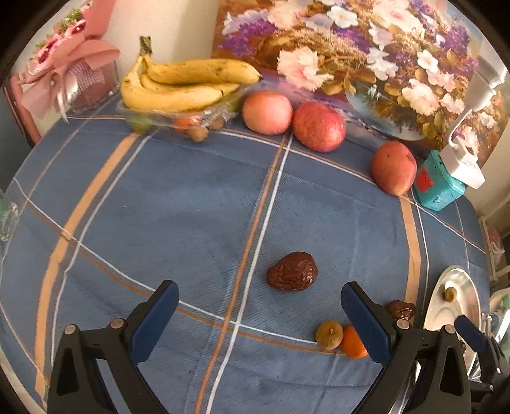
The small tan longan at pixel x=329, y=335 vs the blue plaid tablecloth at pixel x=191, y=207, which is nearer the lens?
small tan longan
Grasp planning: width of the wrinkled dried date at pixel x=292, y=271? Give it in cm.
4.4
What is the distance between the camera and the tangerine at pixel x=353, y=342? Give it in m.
0.133
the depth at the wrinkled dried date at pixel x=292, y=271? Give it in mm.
156
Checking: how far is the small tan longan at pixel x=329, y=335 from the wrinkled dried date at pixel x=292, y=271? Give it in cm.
6.6
